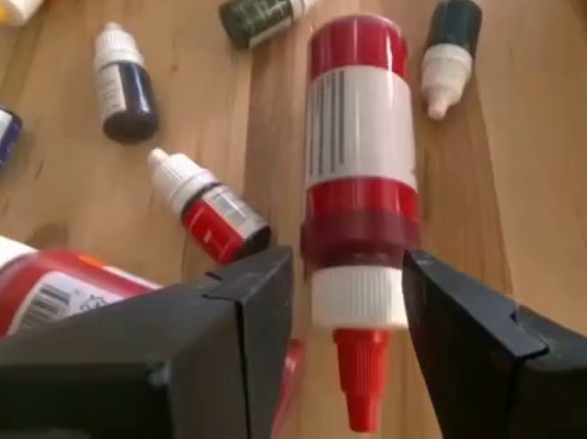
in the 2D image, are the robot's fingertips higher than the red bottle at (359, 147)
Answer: no
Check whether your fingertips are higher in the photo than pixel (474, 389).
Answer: yes
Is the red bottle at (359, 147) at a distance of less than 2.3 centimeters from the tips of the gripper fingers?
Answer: no
